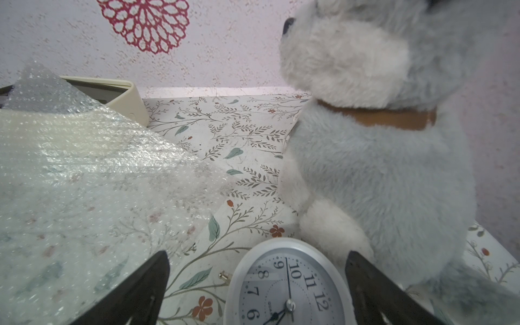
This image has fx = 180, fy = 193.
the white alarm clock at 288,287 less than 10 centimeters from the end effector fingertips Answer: Yes
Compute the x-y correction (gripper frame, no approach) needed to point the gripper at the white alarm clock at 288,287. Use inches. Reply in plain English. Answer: To center the white alarm clock at 288,287 on the tool axis, the gripper moves 0.8 inches right and 1.8 inches down.
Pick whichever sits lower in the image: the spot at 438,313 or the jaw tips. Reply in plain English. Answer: In the image, the spot at 438,313 appears lower than the jaw tips.
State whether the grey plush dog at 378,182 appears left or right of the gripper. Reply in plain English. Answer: Relative to the end effector, the grey plush dog at 378,182 falls on the right.
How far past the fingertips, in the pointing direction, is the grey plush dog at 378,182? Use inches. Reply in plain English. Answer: Along where the gripper points, the separation between its tips and the grey plush dog at 378,182 is 1.4 inches.
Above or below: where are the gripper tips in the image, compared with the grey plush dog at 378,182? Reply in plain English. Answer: The gripper tips appear below the grey plush dog at 378,182 in the image.
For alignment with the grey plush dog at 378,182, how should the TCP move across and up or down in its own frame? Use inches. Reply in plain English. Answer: The alignment correction needed for the grey plush dog at 378,182 in the gripper's own frame is 3.0 inches right and 1.0 inches up.
